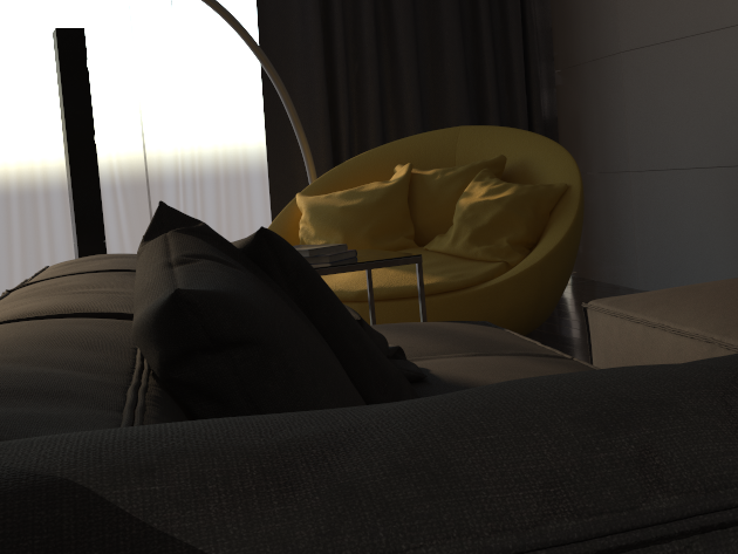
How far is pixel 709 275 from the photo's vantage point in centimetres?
527

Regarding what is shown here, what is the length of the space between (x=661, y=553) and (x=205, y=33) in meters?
5.96

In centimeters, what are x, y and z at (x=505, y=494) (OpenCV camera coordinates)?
(6, 9, 45)

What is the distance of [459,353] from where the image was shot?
219cm

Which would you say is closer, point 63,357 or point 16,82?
point 63,357

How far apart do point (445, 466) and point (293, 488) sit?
0.07 meters

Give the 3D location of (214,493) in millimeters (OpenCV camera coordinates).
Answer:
(-63, 91, 459)

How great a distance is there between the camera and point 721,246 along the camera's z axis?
5145 mm

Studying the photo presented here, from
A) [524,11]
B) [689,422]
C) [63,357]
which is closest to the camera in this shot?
[689,422]

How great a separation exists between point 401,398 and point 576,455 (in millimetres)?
947

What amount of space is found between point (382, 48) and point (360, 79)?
0.89ft

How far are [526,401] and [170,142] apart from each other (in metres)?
5.71

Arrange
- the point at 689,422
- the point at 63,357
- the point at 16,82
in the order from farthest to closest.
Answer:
the point at 16,82 → the point at 63,357 → the point at 689,422

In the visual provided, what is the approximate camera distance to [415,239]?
4.64m

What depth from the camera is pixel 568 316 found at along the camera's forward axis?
520cm

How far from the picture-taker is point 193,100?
20.2 feet

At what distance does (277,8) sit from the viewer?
235 inches

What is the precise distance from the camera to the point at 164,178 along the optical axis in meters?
6.11

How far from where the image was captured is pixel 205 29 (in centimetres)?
610

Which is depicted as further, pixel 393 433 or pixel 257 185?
pixel 257 185

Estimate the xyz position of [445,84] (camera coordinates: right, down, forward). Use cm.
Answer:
(48, -121, 644)

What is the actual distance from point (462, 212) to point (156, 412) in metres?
3.52

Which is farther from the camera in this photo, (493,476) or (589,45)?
(589,45)
